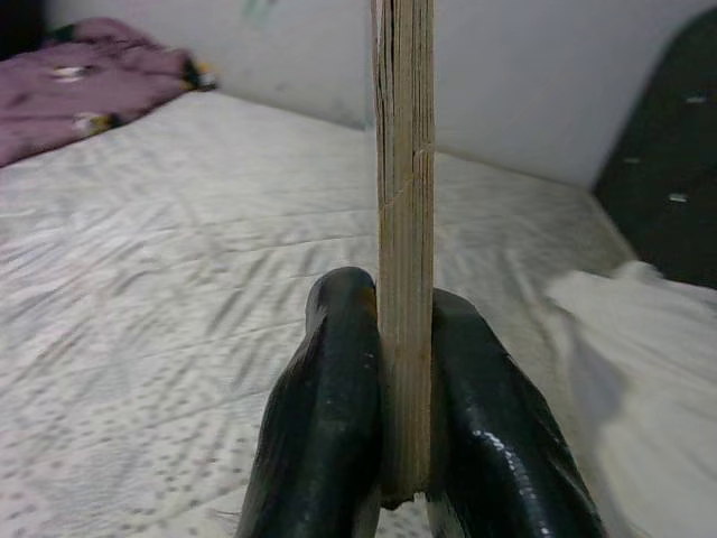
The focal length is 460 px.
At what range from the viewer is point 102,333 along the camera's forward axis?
564 millimetres

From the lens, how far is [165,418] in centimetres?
48.6

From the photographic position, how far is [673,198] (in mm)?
992

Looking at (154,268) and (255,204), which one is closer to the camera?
(154,268)

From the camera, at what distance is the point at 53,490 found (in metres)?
0.407

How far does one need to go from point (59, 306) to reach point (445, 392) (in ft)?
2.172

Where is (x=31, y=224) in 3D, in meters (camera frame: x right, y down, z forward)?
(-0.522, -0.067, 0.722)

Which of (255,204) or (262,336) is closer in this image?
(262,336)

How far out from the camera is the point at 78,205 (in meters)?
0.793

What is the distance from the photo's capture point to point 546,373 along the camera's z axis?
2.241 feet

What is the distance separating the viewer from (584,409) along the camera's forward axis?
55.9 centimetres

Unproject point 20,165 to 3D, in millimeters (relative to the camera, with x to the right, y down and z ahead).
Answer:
(-649, -194, 869)

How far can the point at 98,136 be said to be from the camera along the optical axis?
1041 millimetres

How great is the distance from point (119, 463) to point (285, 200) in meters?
0.619

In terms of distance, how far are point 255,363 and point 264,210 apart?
40.8cm

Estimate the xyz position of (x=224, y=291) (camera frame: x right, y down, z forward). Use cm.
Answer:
(-20.2, 3.7, 67.6)

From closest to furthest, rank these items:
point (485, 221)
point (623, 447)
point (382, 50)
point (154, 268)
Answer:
point (382, 50) < point (623, 447) < point (154, 268) < point (485, 221)

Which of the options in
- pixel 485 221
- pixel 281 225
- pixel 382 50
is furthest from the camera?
pixel 485 221

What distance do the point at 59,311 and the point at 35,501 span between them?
10.10 inches

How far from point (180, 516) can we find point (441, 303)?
43.5 cm

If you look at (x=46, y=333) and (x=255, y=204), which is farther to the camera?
(x=255, y=204)

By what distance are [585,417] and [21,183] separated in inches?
38.55

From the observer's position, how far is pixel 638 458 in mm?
448
